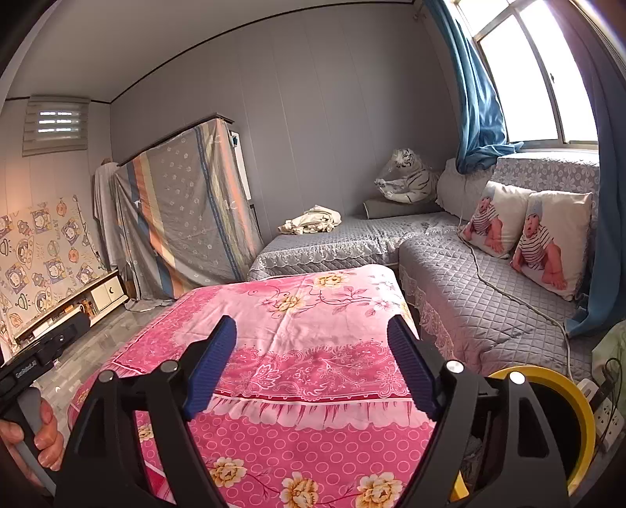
[request] Give me the range from the camera to the point at (430,92).
[reply] 1.87 m
[request] Give me the range from the camera to the point at (151,326).
[reply] 0.58 m
[request] Give me the range from the camera to the point at (147,124).
[reply] 2.20 m
[request] Give me the range from the camera to the point at (456,225).
[reply] 1.41 m
[request] Give me the range from the camera to the point at (160,302).
[reply] 2.25 m
